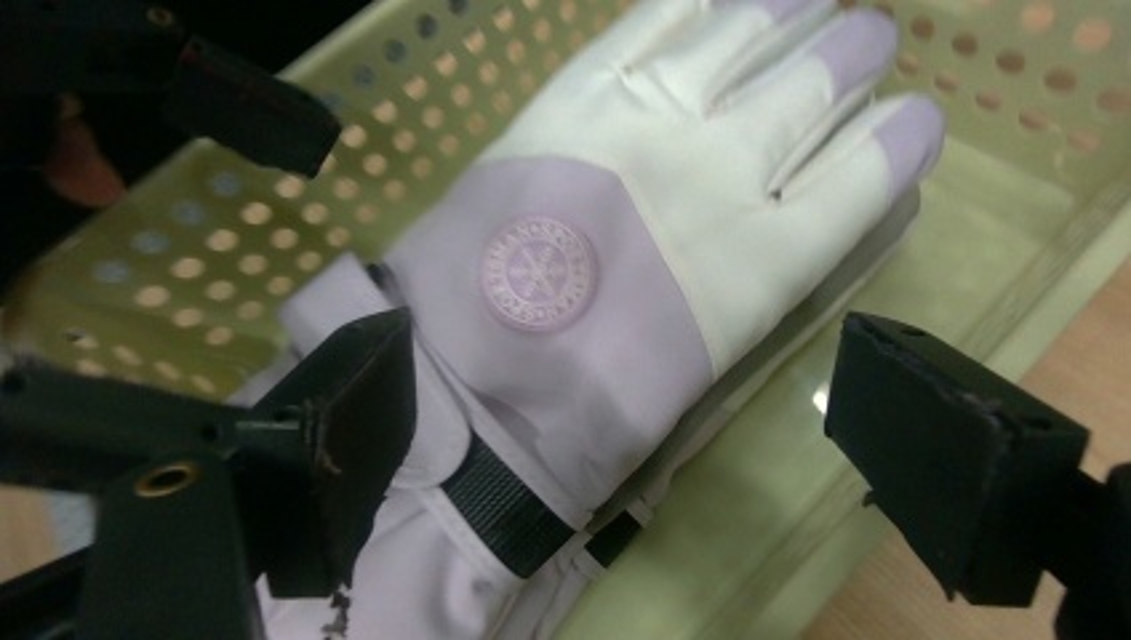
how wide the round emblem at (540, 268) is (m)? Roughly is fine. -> I'd put it at 0.03 metres.
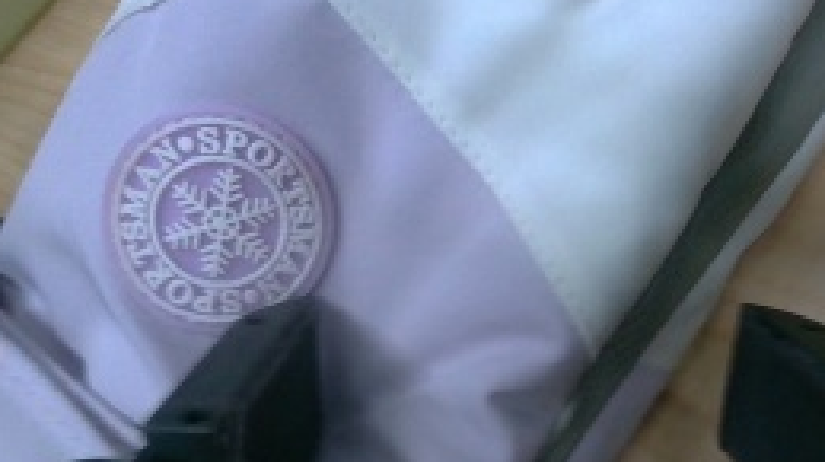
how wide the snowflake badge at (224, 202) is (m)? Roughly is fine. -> I'd put it at 0.03 metres.
